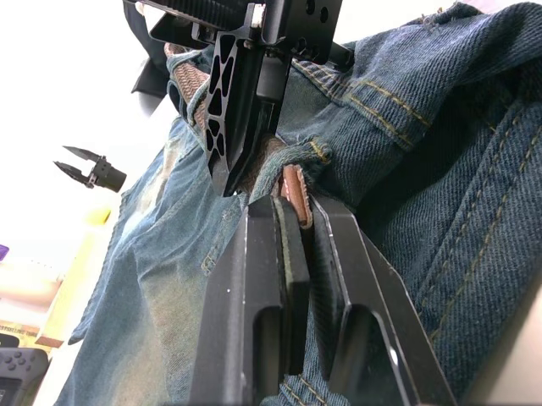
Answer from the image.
Given the spot at pixel (333,221) and the spot at pixel (167,308), return the one closer to the camera.
The spot at pixel (333,221)
Range to the spot at pixel (146,269), in inches? No need to be exact.
Roughly 12 inches
Depth ordering question: the spot at pixel (139,324) in front of the spot at pixel (483,76) relative to the camera?
No
Judging by depth only, is the spot at pixel (307,212) nearer to the viewer than the spot at pixel (360,115)?
Yes
Calculate the distance from the spot at pixel (139,324) to the spot at pixel (146,269). (Unit: inches) No need to be exact.
Roughly 2 inches
I want to know how far the spot at pixel (483,76) is from the spot at pixel (333,221). (Unit: inches) No need to be exact.
Roughly 3 inches
